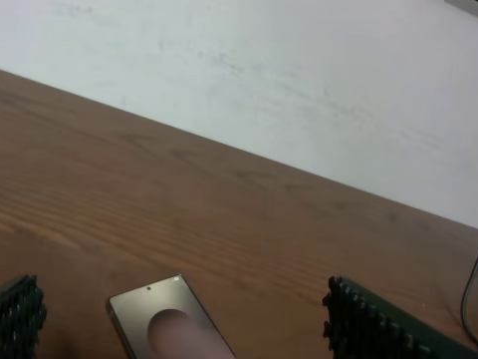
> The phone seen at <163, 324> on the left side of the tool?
yes
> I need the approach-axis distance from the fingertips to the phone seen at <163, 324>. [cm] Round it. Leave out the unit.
11
